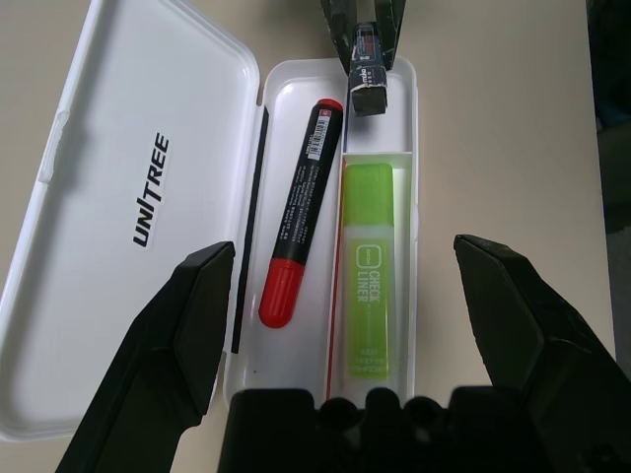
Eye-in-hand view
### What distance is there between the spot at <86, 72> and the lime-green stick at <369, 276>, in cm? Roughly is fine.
roughly 15 cm

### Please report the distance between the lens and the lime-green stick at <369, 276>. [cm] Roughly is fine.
Somewhere near 19 cm.

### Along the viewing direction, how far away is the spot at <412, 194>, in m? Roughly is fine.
I'd say 0.20 m.

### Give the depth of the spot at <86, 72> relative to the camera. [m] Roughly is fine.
The camera is 0.15 m from the spot at <86, 72>.

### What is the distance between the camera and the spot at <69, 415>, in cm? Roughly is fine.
14 cm or so.

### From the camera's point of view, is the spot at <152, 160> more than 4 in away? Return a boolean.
True

